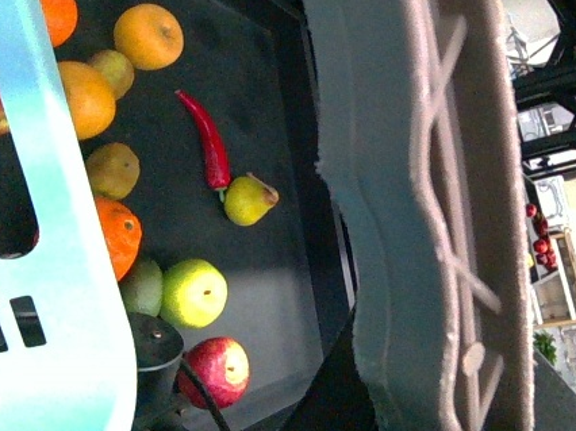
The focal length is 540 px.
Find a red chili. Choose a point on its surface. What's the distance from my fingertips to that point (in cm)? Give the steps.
Where the fingertips would meet: pixel (415, 277), depth ≈ 10.2 cm
Red chili: pixel (207, 143), depth ≈ 76.0 cm
Forward = object depth − fingertip depth = 76.0 − 10.2 = 65.8 cm
Right of the fingertips ≈ -23.5 cm
Down from the fingertips ≈ -5.0 cm
Straight-line distance = √(forward² + right² + down²) = √(65.8² + (-23.5)² + (-5.0)²) = 70.0 cm
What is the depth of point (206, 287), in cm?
61.5
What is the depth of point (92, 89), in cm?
53.4
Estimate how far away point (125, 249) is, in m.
0.51
